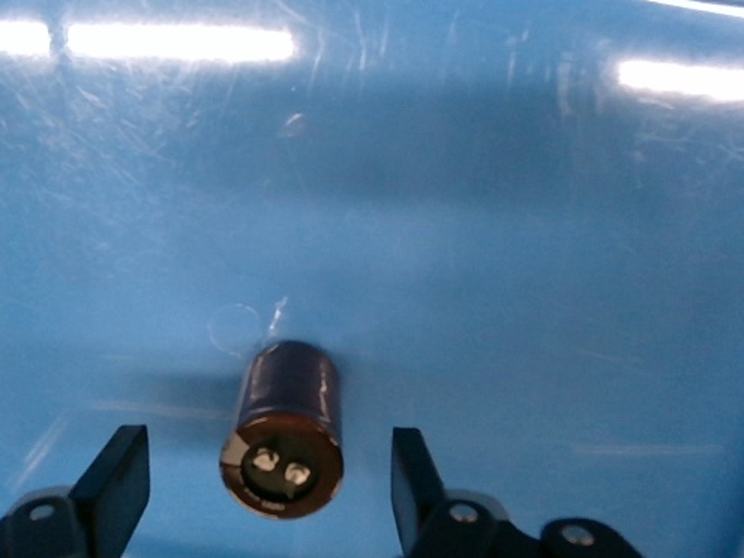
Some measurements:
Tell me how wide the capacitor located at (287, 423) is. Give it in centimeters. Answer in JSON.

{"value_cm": 2.7}

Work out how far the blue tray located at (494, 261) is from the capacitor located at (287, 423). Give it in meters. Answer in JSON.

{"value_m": 0.075}

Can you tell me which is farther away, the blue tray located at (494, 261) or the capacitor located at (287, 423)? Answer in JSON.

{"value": "blue tray"}

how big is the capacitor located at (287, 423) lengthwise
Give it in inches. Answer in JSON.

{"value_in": 1.9}

